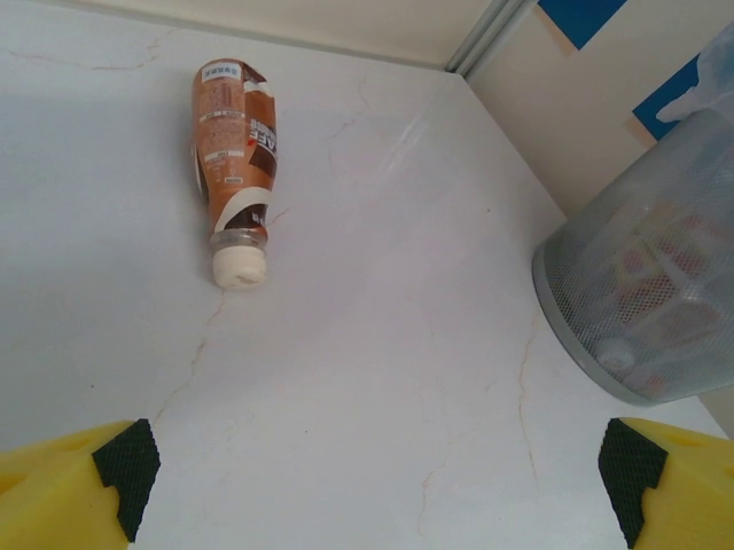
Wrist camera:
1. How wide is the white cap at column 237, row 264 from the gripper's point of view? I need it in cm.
3
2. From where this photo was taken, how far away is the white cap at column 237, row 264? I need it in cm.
27
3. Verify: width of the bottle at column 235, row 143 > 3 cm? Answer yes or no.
Yes
